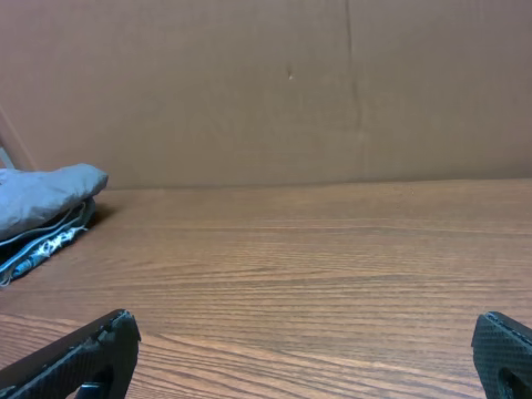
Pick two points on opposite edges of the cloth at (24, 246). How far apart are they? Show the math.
Physical size ≈ 5.1 cm
Opposite edges: (19, 235), (34, 266)
Size in the image = sqrt((34 - 19)^2 + (266 - 235)^2) = 34 px
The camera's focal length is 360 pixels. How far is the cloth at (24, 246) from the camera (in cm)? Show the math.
Depth = focal length * physical size / size in the image = 360 * 5.1 / 34 = 54.0 cm
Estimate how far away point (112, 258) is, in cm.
53.5
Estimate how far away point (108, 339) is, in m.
0.08
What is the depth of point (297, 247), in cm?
48.2
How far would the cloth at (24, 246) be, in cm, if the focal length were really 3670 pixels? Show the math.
Depth = focal length * physical size / size in the image = 3670 * 5.1 / 34 = 550.5 cm
